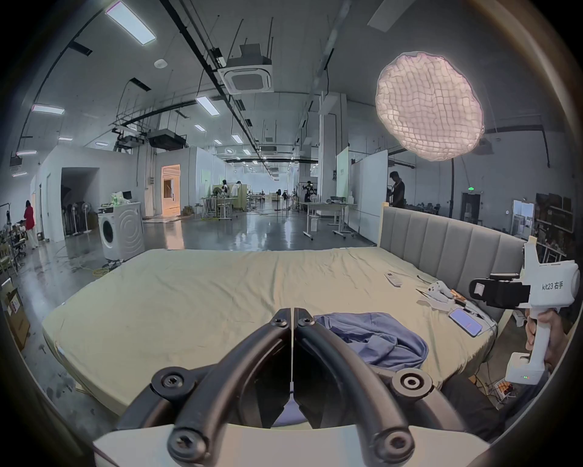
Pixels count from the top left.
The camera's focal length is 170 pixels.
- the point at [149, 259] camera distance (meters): 0.95
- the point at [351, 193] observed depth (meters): 4.01
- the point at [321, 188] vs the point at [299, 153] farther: point at [299, 153]
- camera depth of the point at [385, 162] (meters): 2.60
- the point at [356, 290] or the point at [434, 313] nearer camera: point at [434, 313]
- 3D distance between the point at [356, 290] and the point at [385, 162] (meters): 2.76
